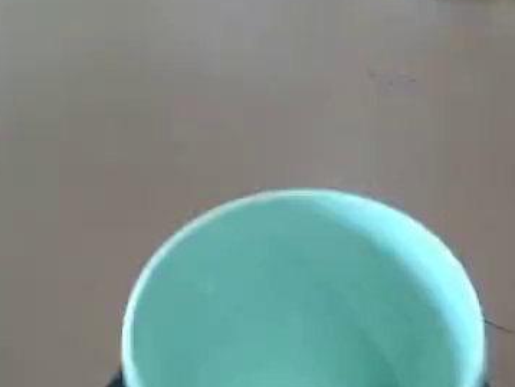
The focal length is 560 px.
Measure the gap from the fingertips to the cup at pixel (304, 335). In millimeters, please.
Approximately 13mm.
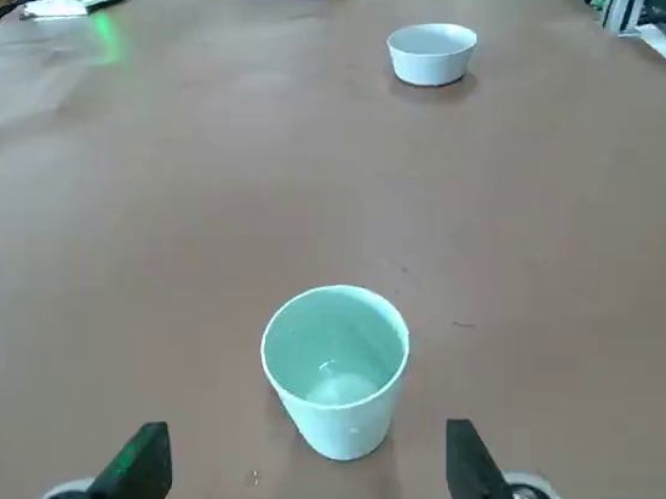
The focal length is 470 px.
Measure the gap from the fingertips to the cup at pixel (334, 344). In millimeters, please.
Approximately 143mm.
